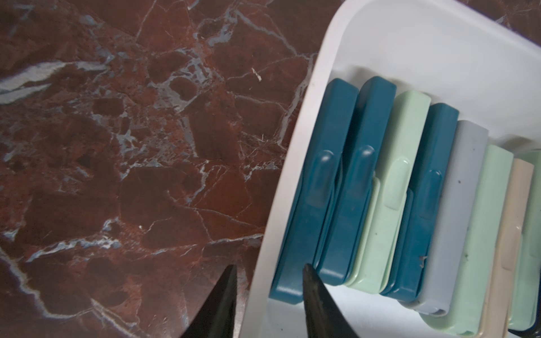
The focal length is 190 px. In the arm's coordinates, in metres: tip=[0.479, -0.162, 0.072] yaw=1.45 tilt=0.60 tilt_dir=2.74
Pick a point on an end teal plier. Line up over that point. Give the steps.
End teal plier: pixel (316, 205)
Where the gripper would land: (269, 274)
Gap right in the image ≈ 0.033 m
Gap up in the image ≈ 0.030 m
Image right, in the arm's axes = (cos(yaw), sin(yaw)) = (cos(1.45), sin(1.45)) = (0.121, 0.993)
Image up, in the arm's axes = (-sin(yaw), cos(yaw)) = (-0.993, 0.121)
Move = gap right × image right + gap up × image up = 0.033 × (0.121, 0.993) + 0.030 × (-0.993, 0.121) = (-0.026, 0.036) m
Goal = tip + move = (0.479, -0.162) + (-0.026, 0.036) = (0.453, -0.126) m
Length of the move = √((-0.026)² + 0.036²) = 0.044 m
Lined up already (within 0.02 m)? 0.044 ≥ 0.02, so no
